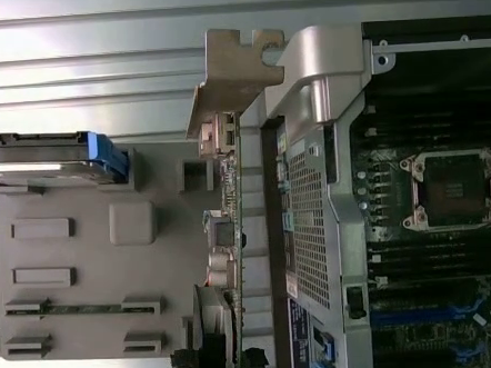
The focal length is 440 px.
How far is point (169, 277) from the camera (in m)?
0.426
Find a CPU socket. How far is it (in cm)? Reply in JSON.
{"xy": [453, 184], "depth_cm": 41.2}
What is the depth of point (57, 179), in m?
0.367
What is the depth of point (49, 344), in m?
0.424
